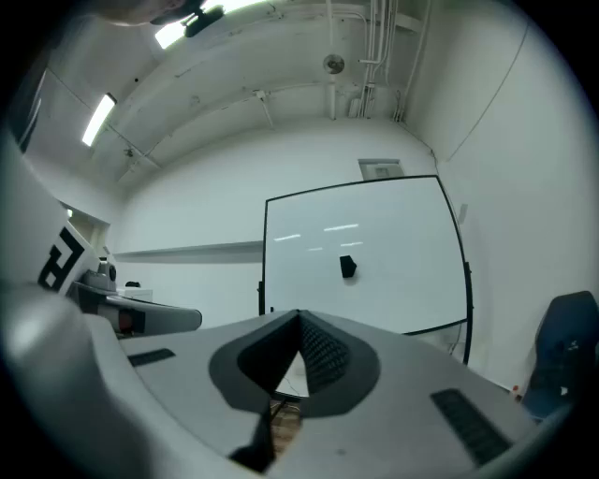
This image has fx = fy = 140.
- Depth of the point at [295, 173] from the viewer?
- approximately 126.9 cm
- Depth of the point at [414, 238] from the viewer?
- approximately 63.5 cm
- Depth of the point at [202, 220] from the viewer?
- approximately 126.0 cm
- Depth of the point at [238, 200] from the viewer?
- approximately 125.9 cm
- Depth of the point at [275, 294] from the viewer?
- approximately 78.6 cm
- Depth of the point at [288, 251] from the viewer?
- approximately 83.2 cm
